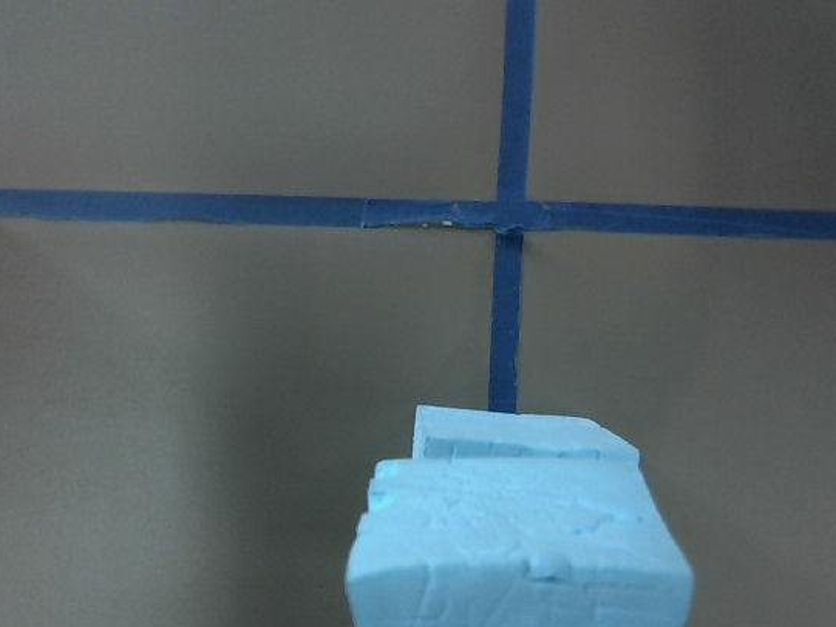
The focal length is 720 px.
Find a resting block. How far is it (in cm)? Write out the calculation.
Location: (519, 587)
Edges: (346, 576), (691, 576)
Apparent span = 691 - 346 = 345 px
Physical span ≈ 5.8 cm
Distance = focal length × physical span / apparent span = 720 × 5.8 / 345 = 12.1 cm
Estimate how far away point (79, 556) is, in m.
0.250
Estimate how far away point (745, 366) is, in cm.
25.5
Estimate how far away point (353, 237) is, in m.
0.244
